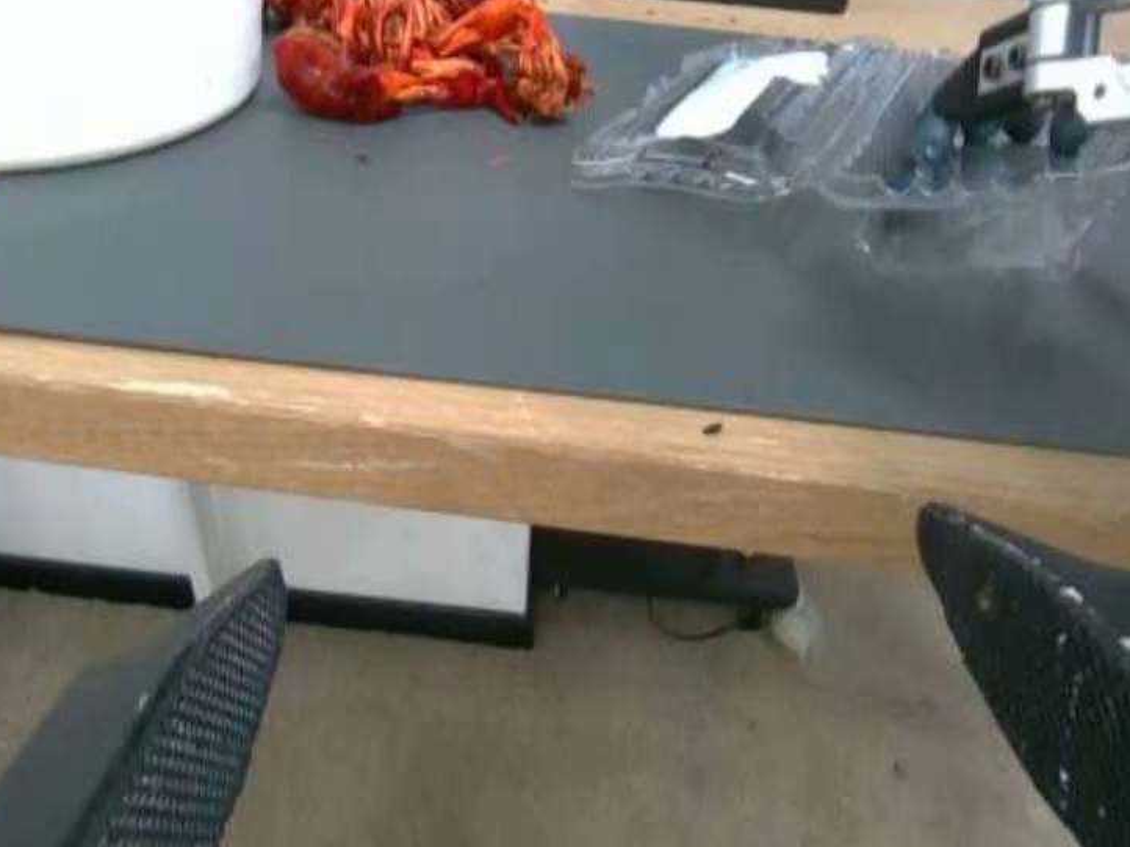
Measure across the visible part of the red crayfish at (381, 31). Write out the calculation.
Real span: about 12.7 cm
Edges: (285, 31), (551, 31)
Span in pixels = 551 - 285 = 266 px
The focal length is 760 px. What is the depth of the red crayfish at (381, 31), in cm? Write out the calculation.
Depth = focal length * real span / span in pixels = 760 * 12.7 / 266 = 36.3 cm
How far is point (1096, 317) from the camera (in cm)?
27.7
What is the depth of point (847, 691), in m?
1.171
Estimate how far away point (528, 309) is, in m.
0.249
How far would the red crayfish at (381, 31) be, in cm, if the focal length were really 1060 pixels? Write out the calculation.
Depth = focal length * real span / span in pixels = 1060 * 12.7 / 266 = 50.6 cm
